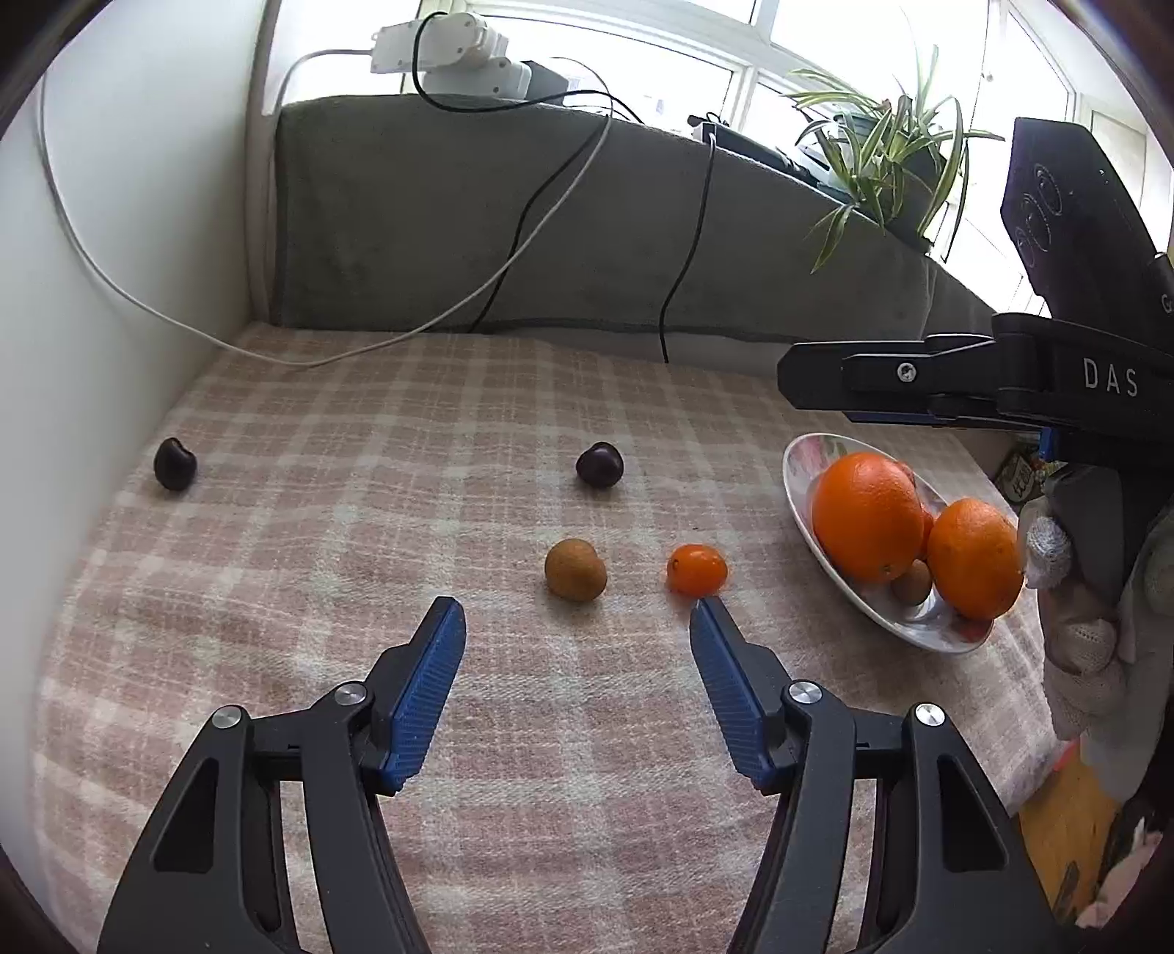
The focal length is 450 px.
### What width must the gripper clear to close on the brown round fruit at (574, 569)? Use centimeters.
2.6 centimeters

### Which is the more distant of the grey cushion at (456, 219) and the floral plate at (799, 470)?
The grey cushion

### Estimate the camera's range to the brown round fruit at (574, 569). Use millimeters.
180 millimeters

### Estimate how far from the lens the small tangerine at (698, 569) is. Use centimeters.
19.1 centimeters

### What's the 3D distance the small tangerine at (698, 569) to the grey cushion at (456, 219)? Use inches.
11.7 inches

